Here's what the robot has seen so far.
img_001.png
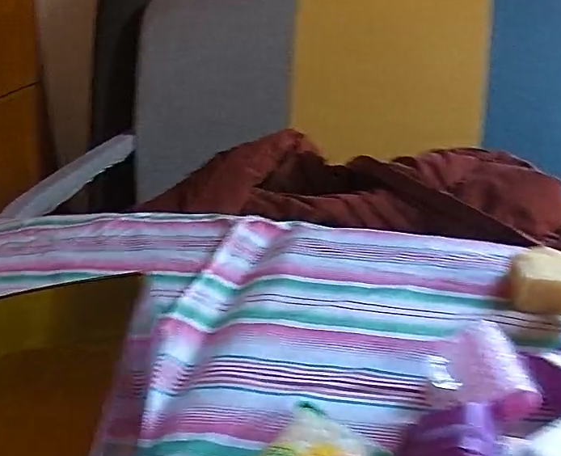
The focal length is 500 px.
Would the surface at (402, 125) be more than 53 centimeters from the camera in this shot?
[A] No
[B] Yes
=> B
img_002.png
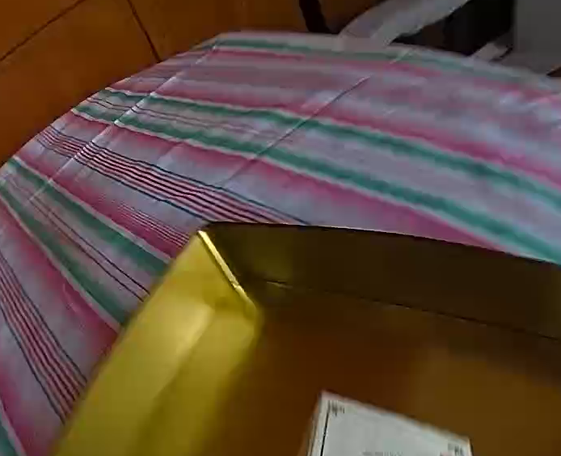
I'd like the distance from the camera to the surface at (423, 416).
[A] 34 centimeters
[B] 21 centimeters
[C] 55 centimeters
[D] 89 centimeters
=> B
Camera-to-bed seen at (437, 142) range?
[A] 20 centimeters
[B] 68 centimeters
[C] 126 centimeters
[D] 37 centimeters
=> D
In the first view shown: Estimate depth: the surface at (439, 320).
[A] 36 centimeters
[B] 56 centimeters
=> A
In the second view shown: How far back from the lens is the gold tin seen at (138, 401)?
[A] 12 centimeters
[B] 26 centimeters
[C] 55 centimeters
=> B
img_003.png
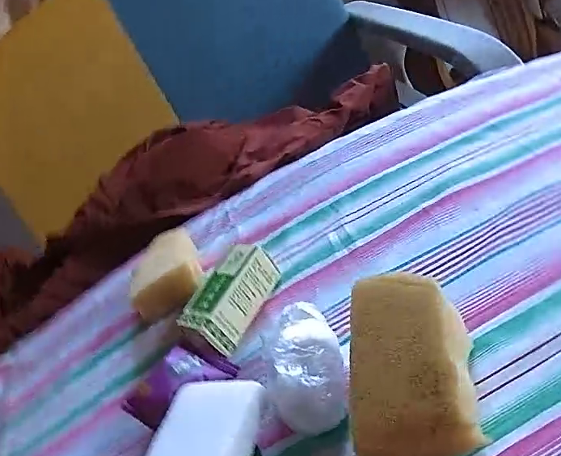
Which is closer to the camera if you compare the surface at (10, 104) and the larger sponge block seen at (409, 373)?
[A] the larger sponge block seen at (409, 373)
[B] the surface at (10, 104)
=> A
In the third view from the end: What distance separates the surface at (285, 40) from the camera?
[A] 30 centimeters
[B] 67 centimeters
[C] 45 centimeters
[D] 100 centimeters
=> D
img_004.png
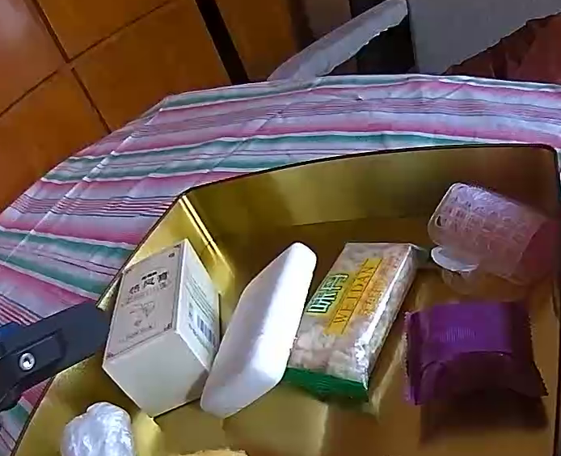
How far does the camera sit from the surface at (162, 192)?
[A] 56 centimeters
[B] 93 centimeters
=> A
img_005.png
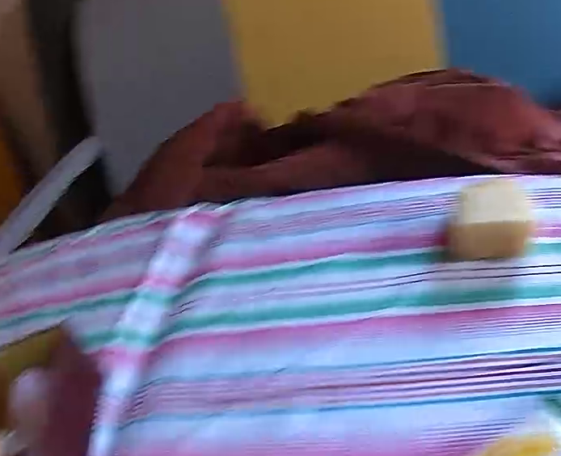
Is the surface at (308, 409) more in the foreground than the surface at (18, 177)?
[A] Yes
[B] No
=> A
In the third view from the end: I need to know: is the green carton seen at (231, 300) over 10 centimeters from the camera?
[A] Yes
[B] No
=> A
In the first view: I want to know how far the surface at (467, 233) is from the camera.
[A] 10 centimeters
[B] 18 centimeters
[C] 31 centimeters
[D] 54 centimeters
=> D
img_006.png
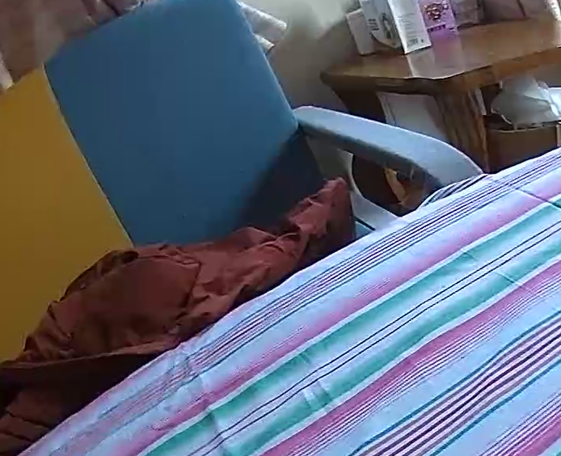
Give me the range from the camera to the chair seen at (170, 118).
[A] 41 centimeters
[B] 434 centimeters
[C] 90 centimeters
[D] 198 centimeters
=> C
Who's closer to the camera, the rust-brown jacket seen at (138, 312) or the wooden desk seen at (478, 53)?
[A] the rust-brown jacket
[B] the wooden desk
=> A
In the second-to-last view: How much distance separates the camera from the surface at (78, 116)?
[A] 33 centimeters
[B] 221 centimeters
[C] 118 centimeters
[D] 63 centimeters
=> C
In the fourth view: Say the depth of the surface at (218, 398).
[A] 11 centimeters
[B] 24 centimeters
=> B
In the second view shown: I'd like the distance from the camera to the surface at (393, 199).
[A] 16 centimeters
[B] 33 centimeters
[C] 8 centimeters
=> B
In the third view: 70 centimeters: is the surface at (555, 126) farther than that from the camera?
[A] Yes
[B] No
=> B
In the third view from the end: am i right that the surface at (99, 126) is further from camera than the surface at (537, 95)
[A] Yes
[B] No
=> A
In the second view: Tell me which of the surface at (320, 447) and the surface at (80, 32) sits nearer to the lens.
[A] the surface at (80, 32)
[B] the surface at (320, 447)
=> B
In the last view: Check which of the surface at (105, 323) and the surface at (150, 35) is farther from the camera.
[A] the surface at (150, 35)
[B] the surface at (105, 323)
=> A
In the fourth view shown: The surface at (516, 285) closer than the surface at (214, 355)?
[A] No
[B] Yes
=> B
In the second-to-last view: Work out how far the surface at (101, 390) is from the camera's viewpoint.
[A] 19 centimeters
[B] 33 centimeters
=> B
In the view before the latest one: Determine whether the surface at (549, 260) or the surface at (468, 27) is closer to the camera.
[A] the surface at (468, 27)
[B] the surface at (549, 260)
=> B
